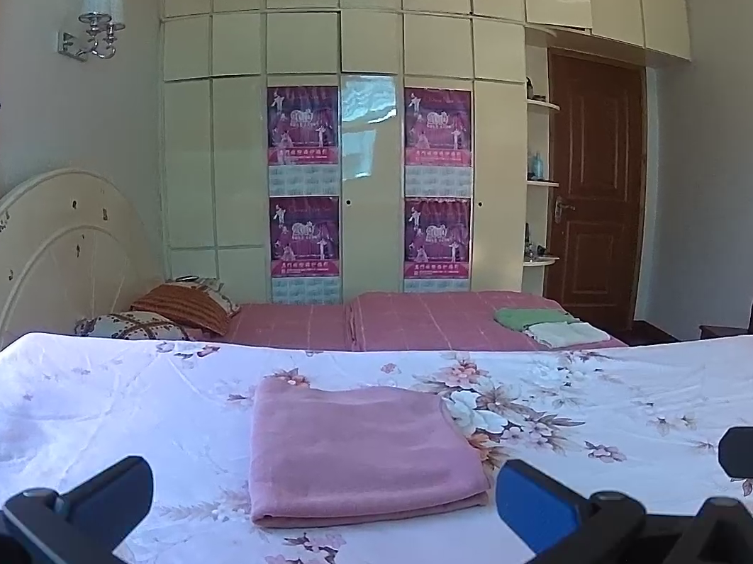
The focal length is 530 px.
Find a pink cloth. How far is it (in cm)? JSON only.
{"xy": [363, 453], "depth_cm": 56.3}
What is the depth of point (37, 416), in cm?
64.7
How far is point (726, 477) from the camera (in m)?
0.493
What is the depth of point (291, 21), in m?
2.461
